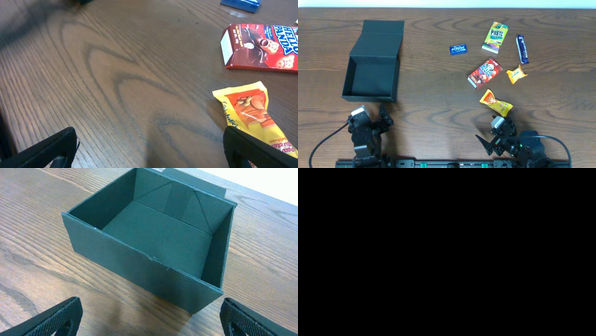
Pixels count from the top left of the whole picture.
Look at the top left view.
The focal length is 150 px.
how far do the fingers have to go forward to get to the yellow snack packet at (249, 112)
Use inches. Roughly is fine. about 3 inches
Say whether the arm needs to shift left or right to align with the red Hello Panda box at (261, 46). right
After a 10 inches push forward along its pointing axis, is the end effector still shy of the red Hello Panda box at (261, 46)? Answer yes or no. no
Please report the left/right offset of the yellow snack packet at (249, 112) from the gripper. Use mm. right by 118 millimeters
